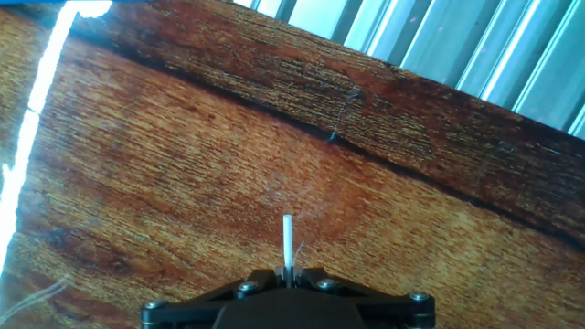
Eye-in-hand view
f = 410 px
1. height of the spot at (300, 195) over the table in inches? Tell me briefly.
It's 0.0 inches up.
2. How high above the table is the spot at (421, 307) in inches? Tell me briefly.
It's 6.9 inches up.
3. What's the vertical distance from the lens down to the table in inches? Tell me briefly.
It's 11.2 inches up.
